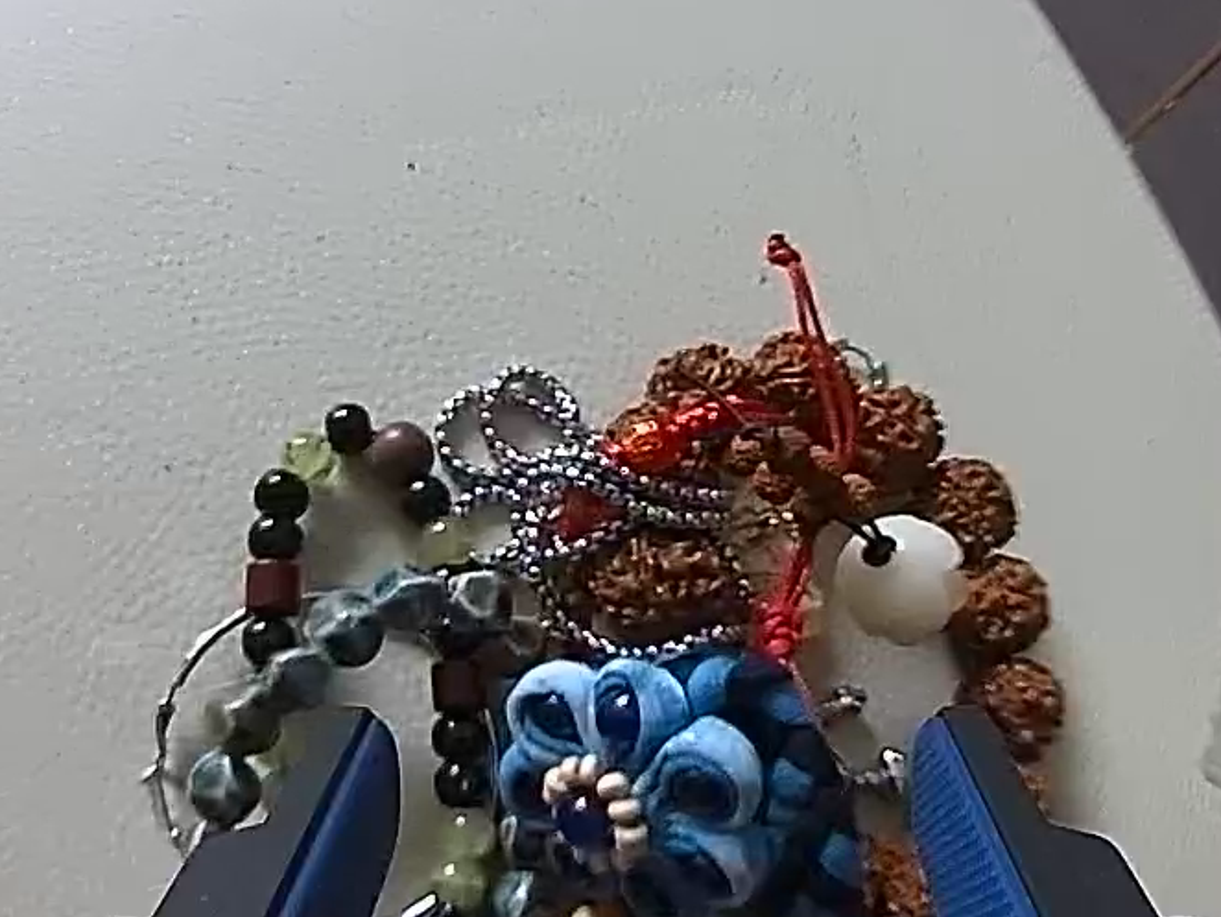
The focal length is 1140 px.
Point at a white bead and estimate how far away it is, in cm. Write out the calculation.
Location: (910, 596)
Edge pixels: (836, 556), (958, 597)
Size in the image = sqrt((958 - 836)^2 + (597 - 556)^2) = 129 px
Actual size ≈ 1.9 cm
Distance = focal length * actual size / size in the image = 1140 * 1.9 / 129 = 16.8 cm
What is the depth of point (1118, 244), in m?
0.227
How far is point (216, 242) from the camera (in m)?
0.174
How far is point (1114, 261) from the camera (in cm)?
22.6
